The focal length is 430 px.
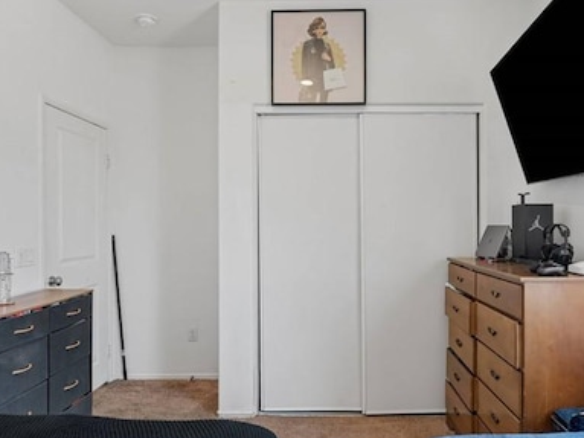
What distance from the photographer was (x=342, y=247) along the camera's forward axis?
9.56 feet

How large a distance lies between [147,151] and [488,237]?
105 inches

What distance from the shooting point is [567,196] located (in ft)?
7.17

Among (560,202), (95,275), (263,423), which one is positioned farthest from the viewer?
(95,275)

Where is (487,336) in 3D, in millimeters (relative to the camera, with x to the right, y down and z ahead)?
(939, 562, 1962)

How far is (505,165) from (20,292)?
3.09 metres

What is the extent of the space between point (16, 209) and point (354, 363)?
89.5 inches

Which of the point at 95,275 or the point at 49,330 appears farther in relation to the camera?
the point at 95,275

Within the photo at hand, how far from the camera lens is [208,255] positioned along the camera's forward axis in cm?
354

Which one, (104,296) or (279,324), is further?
(104,296)

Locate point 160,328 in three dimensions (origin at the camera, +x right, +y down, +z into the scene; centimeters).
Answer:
(-105, 90, 354)

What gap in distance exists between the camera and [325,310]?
115 inches

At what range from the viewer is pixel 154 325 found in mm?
3551

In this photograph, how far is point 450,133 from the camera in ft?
9.29

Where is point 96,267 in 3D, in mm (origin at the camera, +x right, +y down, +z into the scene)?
(-1468, 374, 3358)

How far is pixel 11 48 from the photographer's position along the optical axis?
2.52m

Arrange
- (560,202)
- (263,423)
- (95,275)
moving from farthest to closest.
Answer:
1. (95,275)
2. (263,423)
3. (560,202)

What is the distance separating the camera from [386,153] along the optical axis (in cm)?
285

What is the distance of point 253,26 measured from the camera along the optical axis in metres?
2.90

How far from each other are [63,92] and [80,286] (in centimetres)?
133

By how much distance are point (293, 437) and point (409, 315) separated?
41.8 inches

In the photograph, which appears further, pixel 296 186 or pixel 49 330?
pixel 296 186

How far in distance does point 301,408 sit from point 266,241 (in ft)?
3.81
